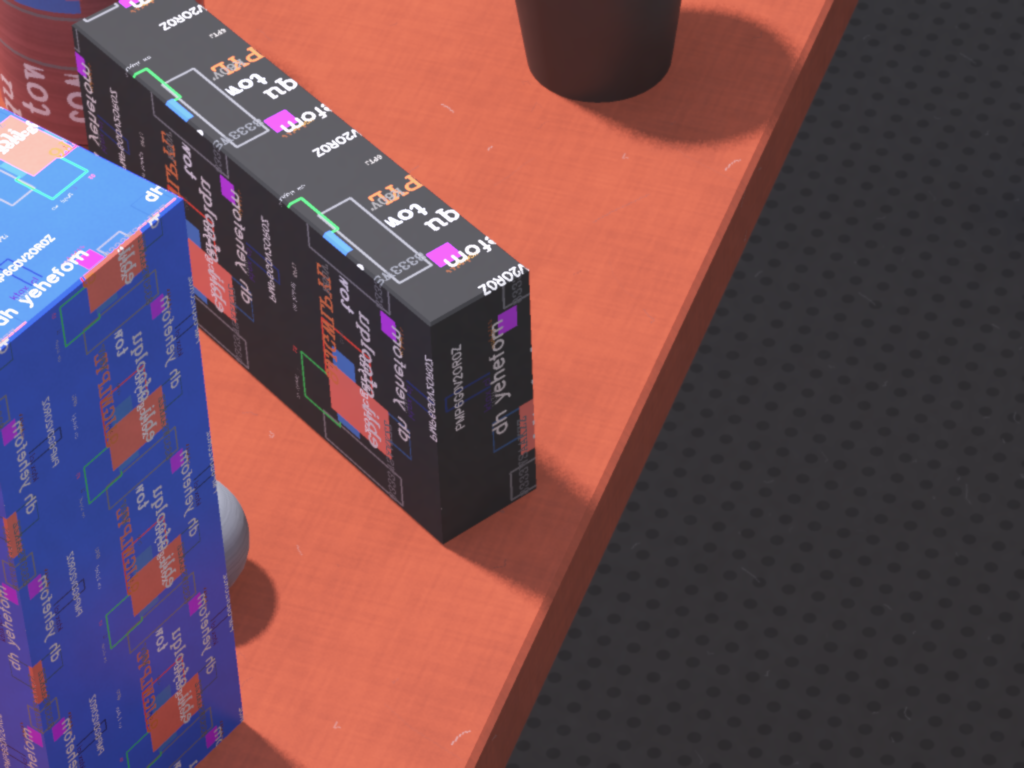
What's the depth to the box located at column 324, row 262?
Roughly 110.6 cm.

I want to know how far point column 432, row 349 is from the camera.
Close to 107.7 cm.

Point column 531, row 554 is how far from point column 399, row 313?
That's roughly 9.2 cm.

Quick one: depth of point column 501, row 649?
It's about 110.2 cm away.

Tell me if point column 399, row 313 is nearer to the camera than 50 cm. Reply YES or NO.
NO.

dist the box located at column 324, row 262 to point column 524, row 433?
Roughly 7.9 cm.

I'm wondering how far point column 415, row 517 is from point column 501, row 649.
The distance is about 5.7 cm.

